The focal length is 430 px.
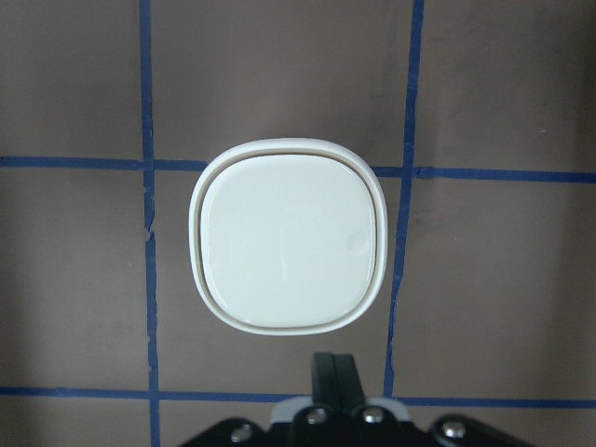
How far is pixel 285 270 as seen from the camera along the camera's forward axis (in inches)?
11.44

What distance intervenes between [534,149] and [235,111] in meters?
0.285

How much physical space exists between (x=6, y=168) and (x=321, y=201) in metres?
0.318

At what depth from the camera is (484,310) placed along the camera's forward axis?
0.441 meters

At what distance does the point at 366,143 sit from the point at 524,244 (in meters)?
0.188

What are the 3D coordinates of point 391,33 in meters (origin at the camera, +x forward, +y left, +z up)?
(0.388, -0.079, 0.169)

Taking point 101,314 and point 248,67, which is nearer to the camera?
point 248,67

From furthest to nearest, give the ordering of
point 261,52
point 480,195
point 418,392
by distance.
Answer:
point 418,392, point 480,195, point 261,52

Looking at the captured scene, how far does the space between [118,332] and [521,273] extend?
1.359 feet

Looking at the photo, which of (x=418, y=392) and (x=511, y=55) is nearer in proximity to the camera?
(x=511, y=55)

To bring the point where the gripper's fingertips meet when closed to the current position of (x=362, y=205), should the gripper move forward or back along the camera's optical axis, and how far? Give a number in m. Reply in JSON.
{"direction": "forward", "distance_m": 0.125}

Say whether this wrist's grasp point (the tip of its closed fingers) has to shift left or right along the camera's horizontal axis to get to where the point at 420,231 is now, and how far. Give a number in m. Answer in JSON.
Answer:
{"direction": "right", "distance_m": 0.104}

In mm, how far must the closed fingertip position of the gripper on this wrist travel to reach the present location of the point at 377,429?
54

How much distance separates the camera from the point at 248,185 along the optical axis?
0.281m

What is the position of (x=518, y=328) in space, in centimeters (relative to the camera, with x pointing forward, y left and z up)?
(44.5, -22.2, -11.2)

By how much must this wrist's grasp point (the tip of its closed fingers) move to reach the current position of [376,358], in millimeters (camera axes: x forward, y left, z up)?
(289, -65, -83)

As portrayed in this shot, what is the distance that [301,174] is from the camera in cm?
28.1

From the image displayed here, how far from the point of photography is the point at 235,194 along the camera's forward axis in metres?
0.282

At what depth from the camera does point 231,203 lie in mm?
283

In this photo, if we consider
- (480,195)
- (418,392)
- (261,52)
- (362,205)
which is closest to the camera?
(362,205)

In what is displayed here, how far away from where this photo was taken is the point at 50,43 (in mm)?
383

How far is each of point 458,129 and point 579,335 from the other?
254mm

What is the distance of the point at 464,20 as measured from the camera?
1.269ft

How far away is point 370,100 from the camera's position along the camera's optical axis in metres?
0.399

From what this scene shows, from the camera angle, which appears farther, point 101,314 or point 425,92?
point 101,314

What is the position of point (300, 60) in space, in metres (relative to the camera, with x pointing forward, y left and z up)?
(0.391, 0.003, 0.146)

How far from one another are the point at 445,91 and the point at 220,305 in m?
0.280
